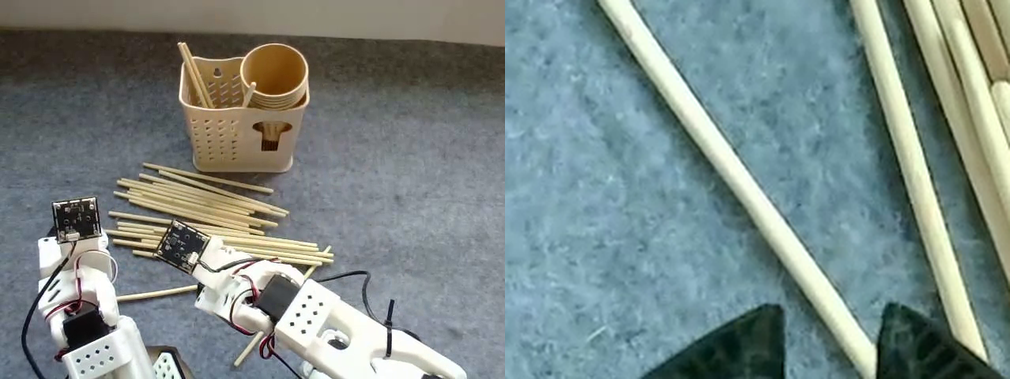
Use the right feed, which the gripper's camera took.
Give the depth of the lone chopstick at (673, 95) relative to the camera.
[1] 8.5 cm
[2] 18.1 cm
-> 2
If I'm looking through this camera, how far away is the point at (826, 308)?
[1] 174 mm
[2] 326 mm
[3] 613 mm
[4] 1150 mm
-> 1
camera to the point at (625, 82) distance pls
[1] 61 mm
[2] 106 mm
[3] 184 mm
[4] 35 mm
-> 3
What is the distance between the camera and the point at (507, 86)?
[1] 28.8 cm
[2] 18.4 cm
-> 2
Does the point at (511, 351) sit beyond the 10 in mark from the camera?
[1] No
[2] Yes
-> 1
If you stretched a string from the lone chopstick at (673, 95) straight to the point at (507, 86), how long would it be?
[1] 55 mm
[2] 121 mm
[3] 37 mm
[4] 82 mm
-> 3
